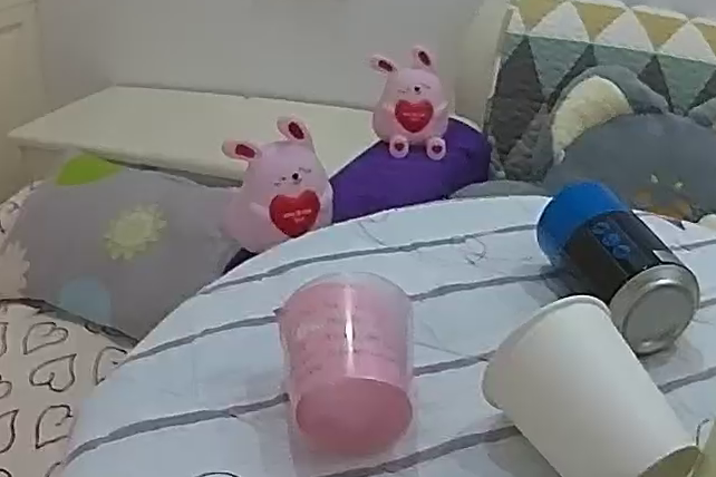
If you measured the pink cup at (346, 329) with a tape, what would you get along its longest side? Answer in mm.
84
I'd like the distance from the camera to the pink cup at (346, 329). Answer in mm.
308
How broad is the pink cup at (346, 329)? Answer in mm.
57
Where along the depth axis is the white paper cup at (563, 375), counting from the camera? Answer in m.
0.290
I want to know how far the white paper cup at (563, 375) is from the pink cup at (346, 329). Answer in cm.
9.9
